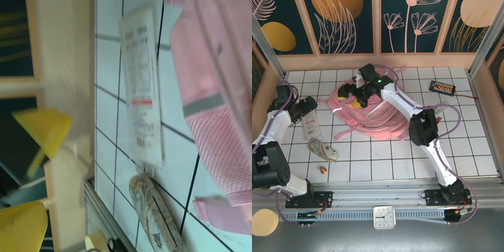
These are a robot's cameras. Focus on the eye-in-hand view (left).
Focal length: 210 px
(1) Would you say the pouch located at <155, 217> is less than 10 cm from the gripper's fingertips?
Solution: no
